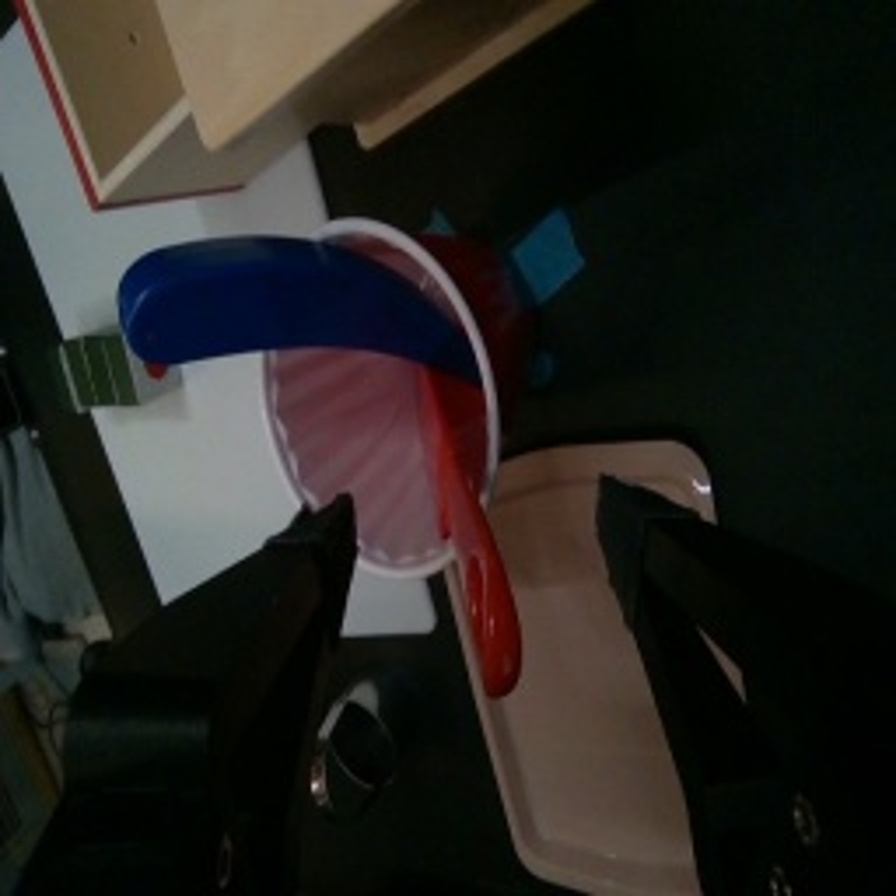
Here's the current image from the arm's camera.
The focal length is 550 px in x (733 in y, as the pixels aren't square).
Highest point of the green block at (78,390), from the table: 33 mm
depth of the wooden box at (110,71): 254 mm
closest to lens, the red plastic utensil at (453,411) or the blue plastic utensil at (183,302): The blue plastic utensil
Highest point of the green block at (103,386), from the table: 33 mm
